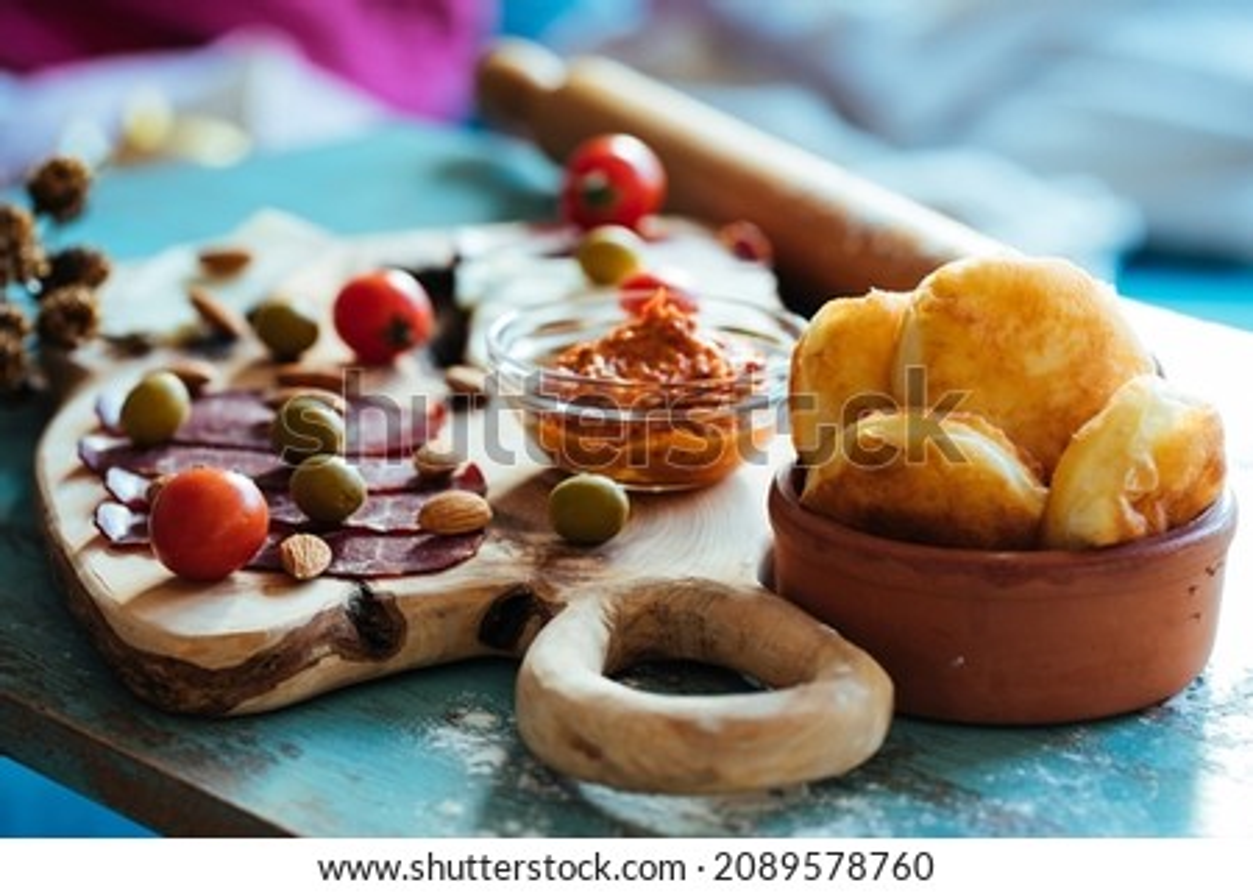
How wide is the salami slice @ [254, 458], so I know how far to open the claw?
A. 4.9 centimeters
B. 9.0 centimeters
A. 4.9 centimeters

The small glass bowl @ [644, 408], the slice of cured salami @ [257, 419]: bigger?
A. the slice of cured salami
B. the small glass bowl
A. the slice of cured salami

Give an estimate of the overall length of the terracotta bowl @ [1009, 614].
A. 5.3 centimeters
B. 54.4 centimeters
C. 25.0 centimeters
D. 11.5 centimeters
D. 11.5 centimeters

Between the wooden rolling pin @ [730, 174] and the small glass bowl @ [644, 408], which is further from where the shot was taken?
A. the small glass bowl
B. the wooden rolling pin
B. the wooden rolling pin

